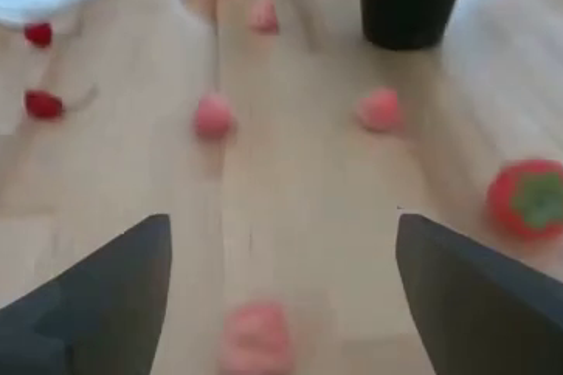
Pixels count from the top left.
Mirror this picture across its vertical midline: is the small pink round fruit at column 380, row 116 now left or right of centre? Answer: left
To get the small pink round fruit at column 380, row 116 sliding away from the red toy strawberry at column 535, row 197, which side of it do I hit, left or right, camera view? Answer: right
